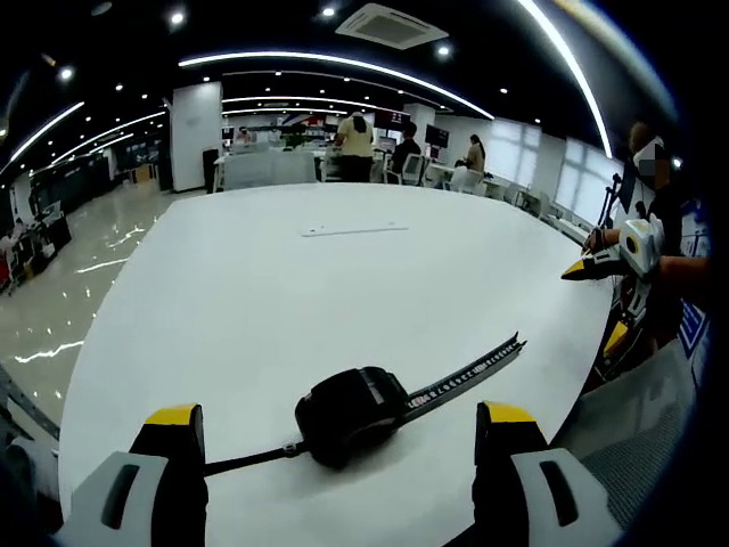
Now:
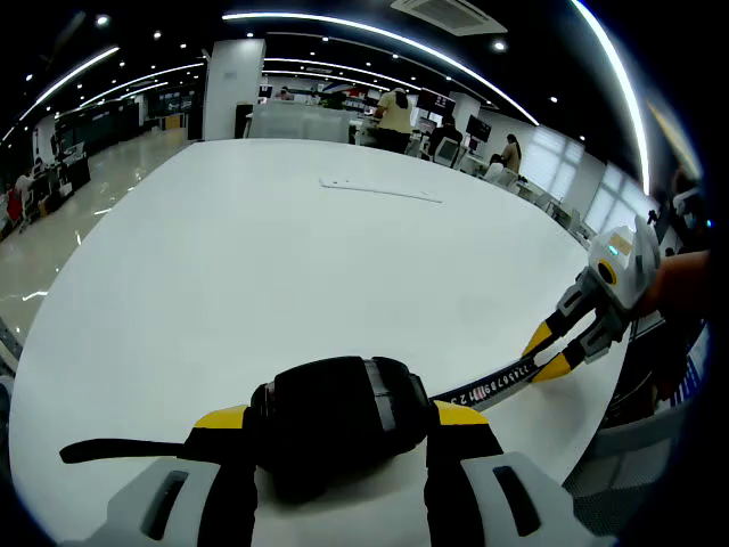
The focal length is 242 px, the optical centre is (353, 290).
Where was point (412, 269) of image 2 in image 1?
[392, 300]
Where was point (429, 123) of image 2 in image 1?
[389, 141]
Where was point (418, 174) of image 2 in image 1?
[388, 202]
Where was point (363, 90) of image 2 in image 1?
[321, 117]
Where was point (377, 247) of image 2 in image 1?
[360, 287]
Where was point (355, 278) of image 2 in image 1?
[347, 317]
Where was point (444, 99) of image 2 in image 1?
[400, 115]
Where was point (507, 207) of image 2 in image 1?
[476, 214]
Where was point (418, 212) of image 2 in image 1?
[390, 244]
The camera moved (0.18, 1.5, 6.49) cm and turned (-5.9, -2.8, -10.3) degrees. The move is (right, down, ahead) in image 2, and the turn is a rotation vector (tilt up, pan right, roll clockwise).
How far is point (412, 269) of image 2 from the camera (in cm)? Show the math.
Same point in image 1: (392, 300)
Lens distortion: small
Corrected for the turn = (392, 300) rotated by (5.9, 2.8, 10.3) degrees = (404, 283)
Disparity in y = 283 - 269 = 14 px
Pixels from centre = 283 - 290 = -7 px
Depth = (focal length · move down - pixels from centre · move ahead) / disparity = (242 · 1.5 - (-7) · 6.49) / 14 = (363 - (-45.43)) / 14 = 408.43 / 14 = 29.2 cm
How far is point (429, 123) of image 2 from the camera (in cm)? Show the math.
Same point in image 1: (389, 141)
Lens distortion: too large to triangulate
Depth ≈ 449.3 cm
